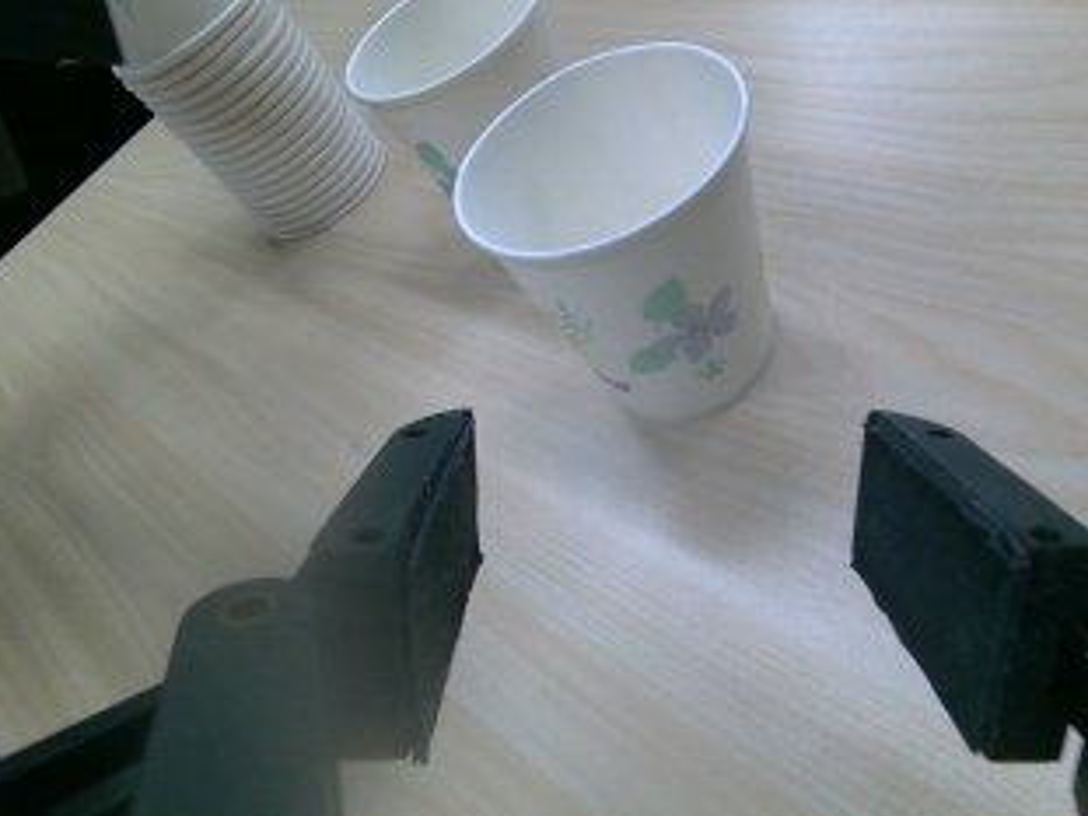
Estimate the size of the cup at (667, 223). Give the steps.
True span: about 9.1 cm
Edges: (539, 84), (771, 336)
Apparent span = sqrt((771 - 539)^2 + (336 - 84)^2) = 343 px
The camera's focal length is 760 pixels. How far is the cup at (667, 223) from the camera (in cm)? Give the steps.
Depth = focal length * true span / apparent span = 760 * 9.1 / 343 = 20.2 cm
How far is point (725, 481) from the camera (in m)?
0.206
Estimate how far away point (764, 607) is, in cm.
18.3
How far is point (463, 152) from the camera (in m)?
0.237
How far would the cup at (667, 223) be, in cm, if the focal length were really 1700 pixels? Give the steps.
Depth = focal length * true span / apparent span = 1700 * 9.1 / 343 = 45.1 cm
